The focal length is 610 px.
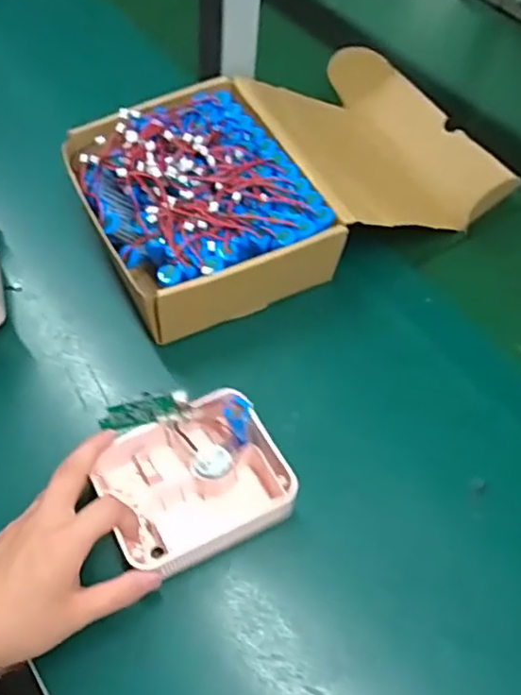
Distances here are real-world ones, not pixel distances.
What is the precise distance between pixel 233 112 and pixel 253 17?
3.39 inches

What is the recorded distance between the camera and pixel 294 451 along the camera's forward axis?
500 mm

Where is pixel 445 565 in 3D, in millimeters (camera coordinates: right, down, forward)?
(135, 161, 451)

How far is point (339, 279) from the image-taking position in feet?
1.840

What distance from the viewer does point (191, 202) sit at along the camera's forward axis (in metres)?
0.518

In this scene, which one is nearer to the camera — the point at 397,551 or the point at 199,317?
the point at 397,551

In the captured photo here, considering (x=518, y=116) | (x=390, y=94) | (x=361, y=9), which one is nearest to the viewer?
(x=390, y=94)

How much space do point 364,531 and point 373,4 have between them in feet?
3.191

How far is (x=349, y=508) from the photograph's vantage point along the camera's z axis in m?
0.476

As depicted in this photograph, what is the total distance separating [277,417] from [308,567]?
0.126 meters

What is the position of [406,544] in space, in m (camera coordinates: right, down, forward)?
(0.110, 0.150, 0.462)

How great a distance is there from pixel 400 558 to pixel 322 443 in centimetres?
10.7

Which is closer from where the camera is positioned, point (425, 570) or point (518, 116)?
point (425, 570)

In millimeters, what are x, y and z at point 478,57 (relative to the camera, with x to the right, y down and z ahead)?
(288, -382, 930)

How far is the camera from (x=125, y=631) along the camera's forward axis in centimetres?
39.5

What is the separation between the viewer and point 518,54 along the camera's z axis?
880 mm

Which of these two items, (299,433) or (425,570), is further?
(299,433)

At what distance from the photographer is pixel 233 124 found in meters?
0.584

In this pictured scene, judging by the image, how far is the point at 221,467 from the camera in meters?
0.427

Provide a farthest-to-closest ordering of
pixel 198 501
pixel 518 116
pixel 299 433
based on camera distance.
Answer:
1. pixel 518 116
2. pixel 299 433
3. pixel 198 501

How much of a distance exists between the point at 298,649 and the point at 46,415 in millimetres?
325

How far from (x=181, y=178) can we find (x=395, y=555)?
0.347 metres

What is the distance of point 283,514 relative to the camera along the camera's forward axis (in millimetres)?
420
